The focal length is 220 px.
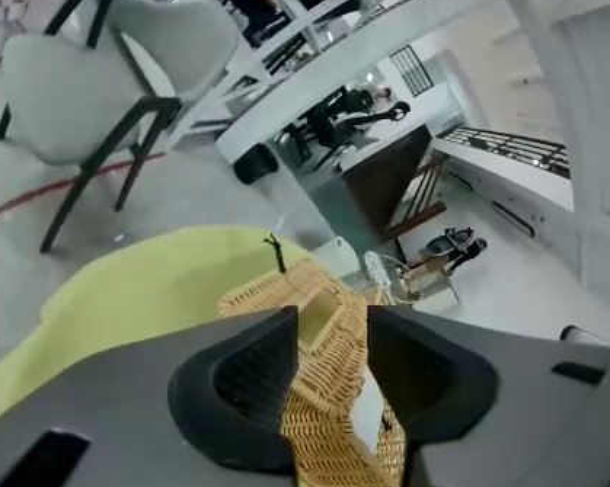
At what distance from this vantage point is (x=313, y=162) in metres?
2.297

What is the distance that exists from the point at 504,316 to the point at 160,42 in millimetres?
4236

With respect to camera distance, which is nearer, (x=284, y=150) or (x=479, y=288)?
(x=284, y=150)

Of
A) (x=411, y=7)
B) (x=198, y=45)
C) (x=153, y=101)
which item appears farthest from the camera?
(x=411, y=7)

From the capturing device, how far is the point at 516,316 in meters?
2.294

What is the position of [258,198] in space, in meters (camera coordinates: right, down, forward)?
(-0.372, -0.348, 1.703)

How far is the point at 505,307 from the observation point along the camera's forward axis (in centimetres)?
248.6

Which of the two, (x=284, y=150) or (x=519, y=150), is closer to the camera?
(x=284, y=150)

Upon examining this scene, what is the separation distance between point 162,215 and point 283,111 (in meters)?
0.975

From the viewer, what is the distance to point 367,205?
365.0 cm

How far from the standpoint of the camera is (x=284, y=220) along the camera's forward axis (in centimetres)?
188.6

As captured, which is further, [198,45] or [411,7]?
[411,7]

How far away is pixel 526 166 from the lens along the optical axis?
7.418ft

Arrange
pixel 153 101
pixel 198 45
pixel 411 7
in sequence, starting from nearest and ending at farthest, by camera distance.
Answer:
pixel 153 101
pixel 198 45
pixel 411 7

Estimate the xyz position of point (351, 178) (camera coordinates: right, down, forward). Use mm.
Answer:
(768, -1080, 3459)

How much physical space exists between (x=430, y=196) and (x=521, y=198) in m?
1.729

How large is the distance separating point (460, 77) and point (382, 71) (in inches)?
113.80

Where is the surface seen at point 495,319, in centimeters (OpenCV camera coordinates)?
(269.8, 124.3, 251.5)

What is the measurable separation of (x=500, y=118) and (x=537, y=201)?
5.549 meters

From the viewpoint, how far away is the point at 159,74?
0.992 meters

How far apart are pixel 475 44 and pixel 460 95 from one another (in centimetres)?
186.5

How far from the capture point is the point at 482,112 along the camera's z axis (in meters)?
5.014

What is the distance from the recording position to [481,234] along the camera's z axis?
3.558 metres
